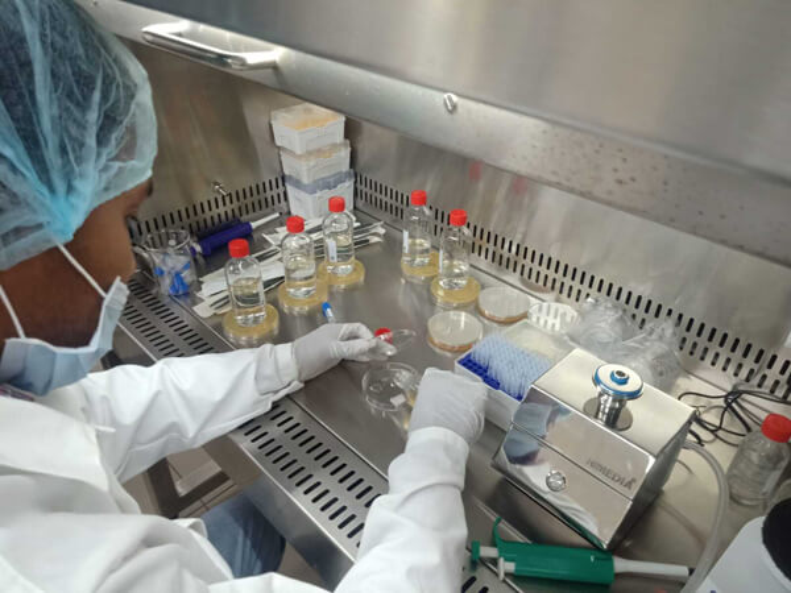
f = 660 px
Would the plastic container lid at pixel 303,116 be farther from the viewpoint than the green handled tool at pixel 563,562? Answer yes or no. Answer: Yes
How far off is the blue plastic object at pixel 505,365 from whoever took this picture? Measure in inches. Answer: About 32.6 inches
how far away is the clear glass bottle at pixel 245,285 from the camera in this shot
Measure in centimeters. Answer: About 102.9 centimeters
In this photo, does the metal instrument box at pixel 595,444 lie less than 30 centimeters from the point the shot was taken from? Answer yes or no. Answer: No
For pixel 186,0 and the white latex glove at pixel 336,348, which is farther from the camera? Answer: The white latex glove at pixel 336,348
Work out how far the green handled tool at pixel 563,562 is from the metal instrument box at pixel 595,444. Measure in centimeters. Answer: About 13.3 centimeters
